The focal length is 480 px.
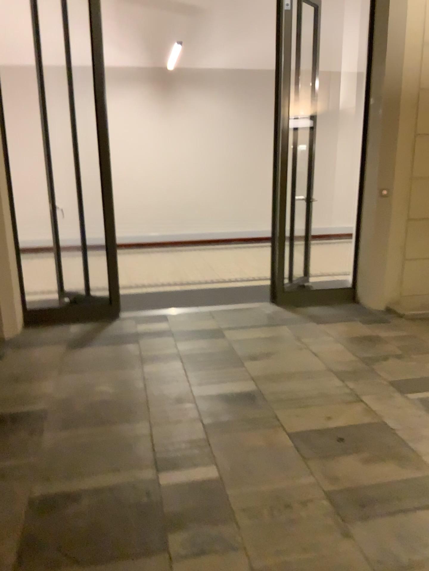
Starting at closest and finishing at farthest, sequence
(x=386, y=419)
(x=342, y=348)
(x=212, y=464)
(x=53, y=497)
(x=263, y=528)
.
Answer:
(x=263, y=528)
(x=53, y=497)
(x=212, y=464)
(x=386, y=419)
(x=342, y=348)

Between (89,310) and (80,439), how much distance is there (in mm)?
2289

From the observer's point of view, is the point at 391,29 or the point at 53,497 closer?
the point at 53,497

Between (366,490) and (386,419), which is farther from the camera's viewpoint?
(386,419)

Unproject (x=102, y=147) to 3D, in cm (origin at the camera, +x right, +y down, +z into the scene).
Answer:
(-101, -120, 436)

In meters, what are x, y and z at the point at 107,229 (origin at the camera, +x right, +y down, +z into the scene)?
(-1.01, -0.47, 4.53)

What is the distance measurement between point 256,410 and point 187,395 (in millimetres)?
483

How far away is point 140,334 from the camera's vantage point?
427cm

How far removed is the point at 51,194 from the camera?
3883mm

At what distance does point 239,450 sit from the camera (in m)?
2.57

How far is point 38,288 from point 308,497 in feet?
12.1

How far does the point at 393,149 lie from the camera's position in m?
4.49

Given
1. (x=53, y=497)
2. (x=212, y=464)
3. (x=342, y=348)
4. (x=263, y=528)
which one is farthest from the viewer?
(x=342, y=348)

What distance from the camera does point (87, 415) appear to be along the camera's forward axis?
2.93 metres

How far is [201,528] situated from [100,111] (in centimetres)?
360

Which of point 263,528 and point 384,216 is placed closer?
point 263,528

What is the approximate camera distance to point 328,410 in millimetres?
2973

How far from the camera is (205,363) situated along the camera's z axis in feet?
12.0

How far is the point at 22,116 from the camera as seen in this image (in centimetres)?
450

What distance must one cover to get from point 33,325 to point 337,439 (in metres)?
3.02

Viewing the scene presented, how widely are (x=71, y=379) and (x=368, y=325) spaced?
2.66 m

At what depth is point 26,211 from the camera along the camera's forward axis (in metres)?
4.55

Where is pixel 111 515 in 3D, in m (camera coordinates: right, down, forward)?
(-0.45, 1.04, 2.11)
